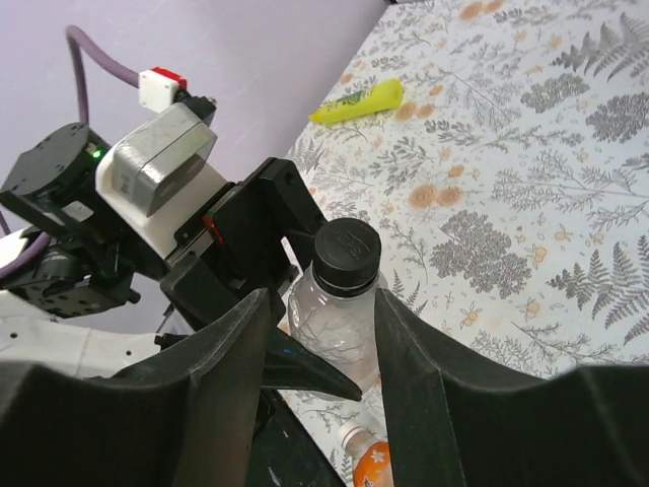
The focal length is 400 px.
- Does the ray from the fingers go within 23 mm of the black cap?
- Yes
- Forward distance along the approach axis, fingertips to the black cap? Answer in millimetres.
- 31 mm
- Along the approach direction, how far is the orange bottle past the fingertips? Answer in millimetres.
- 11 mm
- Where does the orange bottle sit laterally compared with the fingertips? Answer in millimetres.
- Right by 44 mm
